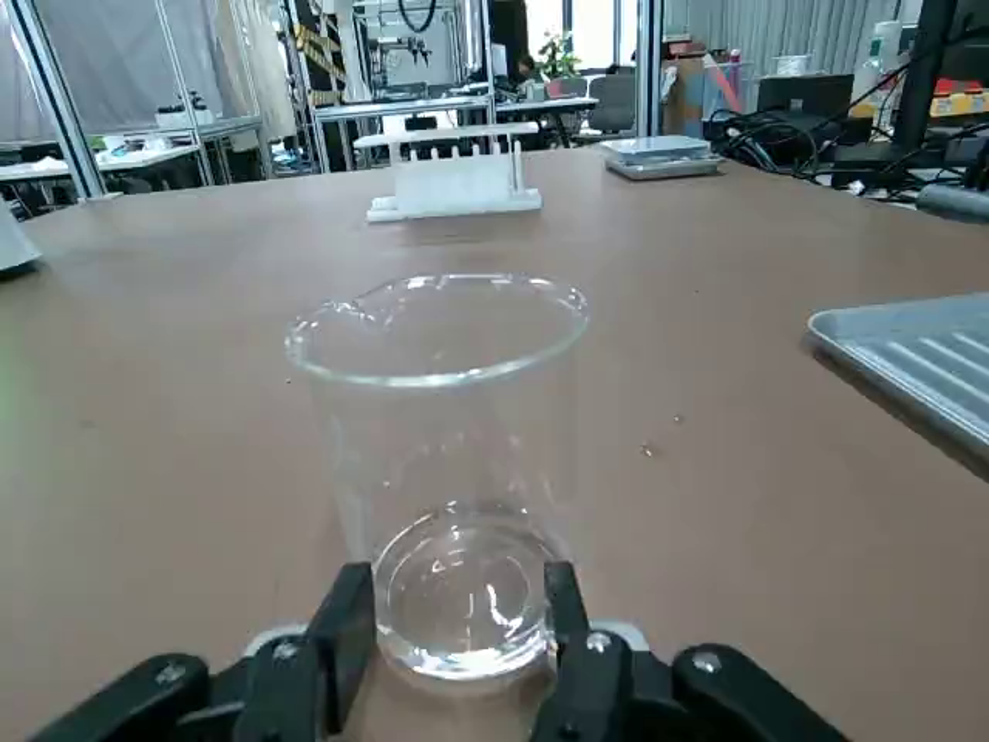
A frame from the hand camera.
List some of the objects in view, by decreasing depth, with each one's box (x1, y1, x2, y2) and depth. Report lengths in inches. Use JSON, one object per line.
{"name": "white plastic bottle", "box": [853, 37, 882, 105], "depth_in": 44.5}
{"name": "black monitor stand", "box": [834, 0, 958, 170], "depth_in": 35.6}
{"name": "digital scale", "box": [600, 134, 723, 181], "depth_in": 34.8}
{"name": "grey plastic tray", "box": [808, 294, 989, 454], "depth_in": 12.4}

